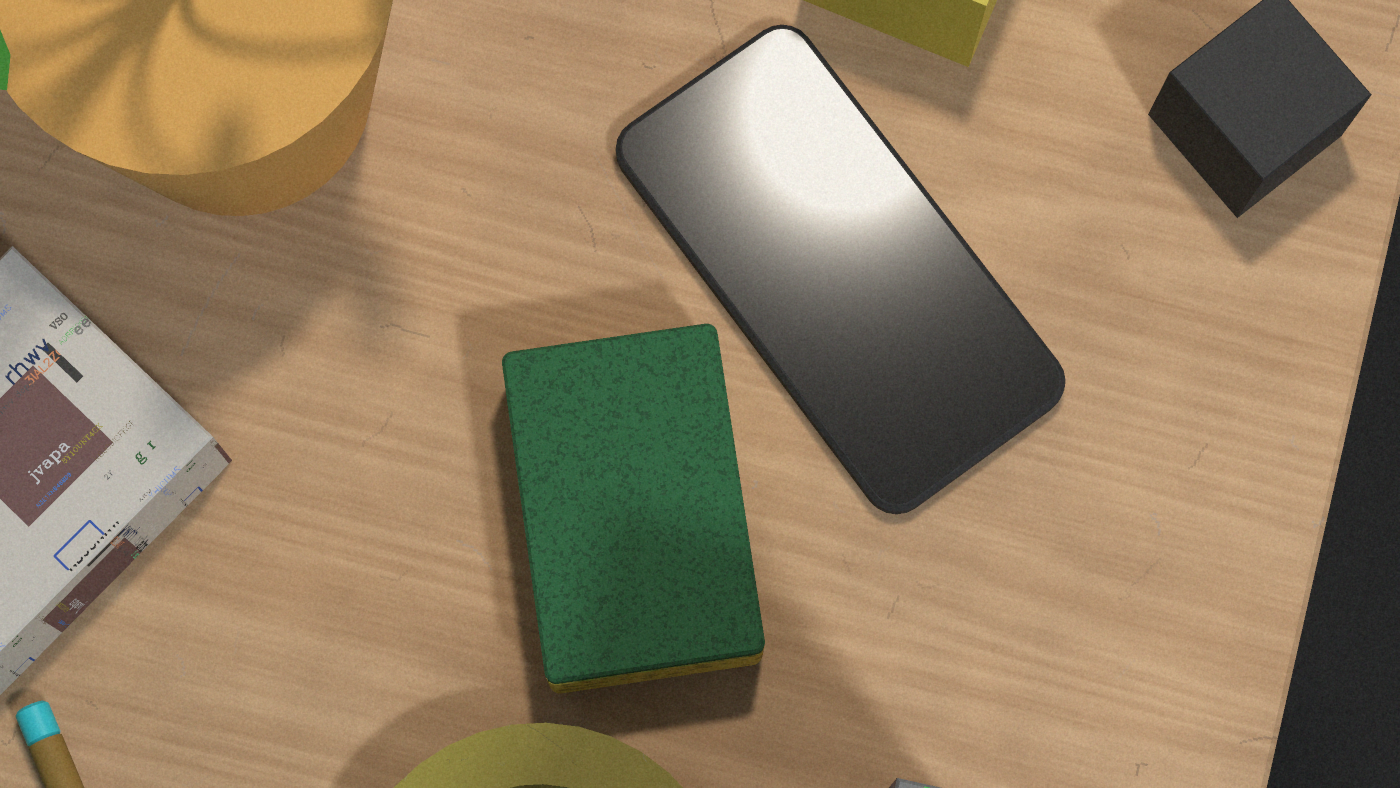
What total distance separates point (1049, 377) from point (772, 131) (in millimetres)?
113

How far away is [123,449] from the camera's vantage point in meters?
0.853

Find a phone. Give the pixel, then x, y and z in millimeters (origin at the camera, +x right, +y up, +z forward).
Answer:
[840, 268], at (43, 38, 896)

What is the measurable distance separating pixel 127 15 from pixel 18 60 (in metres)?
0.032

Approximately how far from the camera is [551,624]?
0.850 m

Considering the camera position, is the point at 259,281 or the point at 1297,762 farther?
the point at 1297,762

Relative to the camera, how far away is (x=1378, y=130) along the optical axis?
914 millimetres

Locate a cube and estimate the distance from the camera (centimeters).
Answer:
(1258, 103), 87.2 centimeters

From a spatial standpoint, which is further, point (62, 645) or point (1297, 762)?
point (1297, 762)

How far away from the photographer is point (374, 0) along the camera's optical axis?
81.1 centimetres

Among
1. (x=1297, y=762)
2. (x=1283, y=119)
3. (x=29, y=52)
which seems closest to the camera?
(x=29, y=52)

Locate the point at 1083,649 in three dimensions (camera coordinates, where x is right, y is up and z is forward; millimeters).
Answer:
(114, -76, 881)

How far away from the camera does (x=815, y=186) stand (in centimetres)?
90.1

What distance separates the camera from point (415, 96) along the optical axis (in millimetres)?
916

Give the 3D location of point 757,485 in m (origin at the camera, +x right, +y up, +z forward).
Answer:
(0.017, -0.028, 0.891)

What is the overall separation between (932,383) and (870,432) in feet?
0.079

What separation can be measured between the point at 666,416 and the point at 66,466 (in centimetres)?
17.3

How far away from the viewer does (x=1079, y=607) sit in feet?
2.898

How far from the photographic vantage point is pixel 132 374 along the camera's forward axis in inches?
33.78
